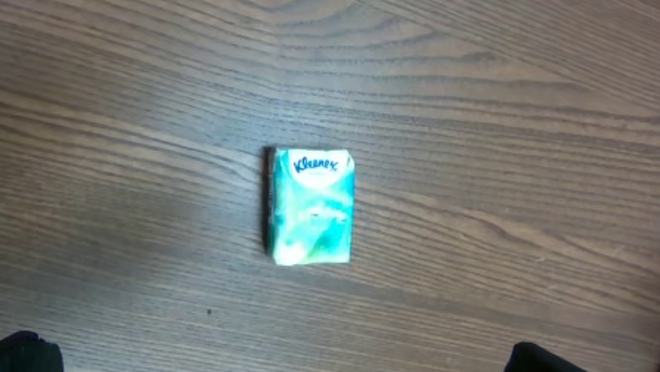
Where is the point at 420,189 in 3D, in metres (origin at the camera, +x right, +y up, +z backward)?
(0.066, -0.003, -0.367)

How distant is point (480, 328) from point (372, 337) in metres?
0.093

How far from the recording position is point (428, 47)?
36.0 cm

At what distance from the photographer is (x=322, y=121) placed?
1.106 ft

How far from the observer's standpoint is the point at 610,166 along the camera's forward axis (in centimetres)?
42.6

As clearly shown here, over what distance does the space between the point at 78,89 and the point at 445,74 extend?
25.5 cm

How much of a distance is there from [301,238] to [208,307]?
0.268ft

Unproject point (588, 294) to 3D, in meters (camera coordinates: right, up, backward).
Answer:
(0.217, -0.092, -0.429)

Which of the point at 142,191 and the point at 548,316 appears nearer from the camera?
the point at 142,191

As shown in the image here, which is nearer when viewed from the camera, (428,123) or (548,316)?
(428,123)

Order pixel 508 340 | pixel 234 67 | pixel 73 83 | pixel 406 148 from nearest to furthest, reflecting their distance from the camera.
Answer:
pixel 73 83 < pixel 234 67 < pixel 406 148 < pixel 508 340

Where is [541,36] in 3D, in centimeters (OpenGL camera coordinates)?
(16.3, 11.6, -39.2)

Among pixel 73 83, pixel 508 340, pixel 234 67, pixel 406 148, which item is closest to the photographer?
pixel 73 83

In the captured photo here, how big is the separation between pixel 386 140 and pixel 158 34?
0.172 metres

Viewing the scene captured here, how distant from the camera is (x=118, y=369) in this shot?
0.993 ft

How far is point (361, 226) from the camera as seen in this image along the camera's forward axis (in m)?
0.353

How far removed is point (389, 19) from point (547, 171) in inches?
7.03

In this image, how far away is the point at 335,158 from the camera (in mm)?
314

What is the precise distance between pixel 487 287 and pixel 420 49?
7.58 inches

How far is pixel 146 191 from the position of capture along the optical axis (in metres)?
0.300

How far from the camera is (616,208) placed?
0.431 metres

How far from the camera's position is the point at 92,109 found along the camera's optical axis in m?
0.286
